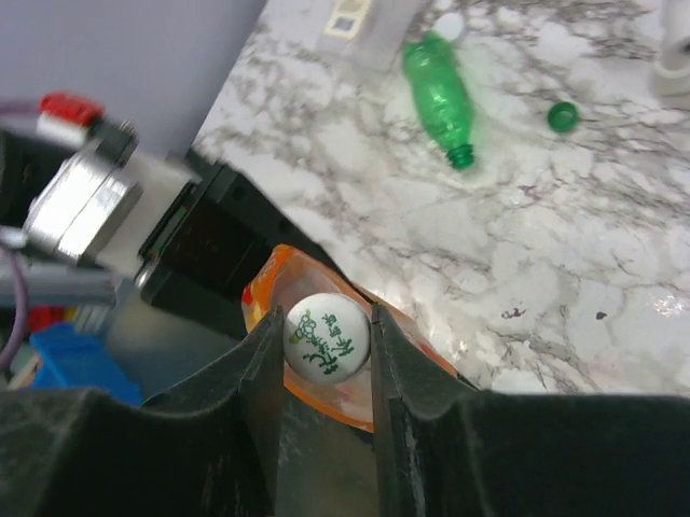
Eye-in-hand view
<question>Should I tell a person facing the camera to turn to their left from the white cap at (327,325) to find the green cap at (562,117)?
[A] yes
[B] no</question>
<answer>A</answer>
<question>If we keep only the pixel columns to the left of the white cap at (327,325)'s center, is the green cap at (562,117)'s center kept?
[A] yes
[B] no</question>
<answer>B</answer>
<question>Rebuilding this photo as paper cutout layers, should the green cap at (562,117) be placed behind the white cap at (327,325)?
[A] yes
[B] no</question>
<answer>A</answer>
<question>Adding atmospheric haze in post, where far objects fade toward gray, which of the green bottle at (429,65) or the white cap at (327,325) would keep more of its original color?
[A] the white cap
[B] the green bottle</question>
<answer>A</answer>
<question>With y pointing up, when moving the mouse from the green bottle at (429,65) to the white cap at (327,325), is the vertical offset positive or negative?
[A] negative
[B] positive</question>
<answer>A</answer>
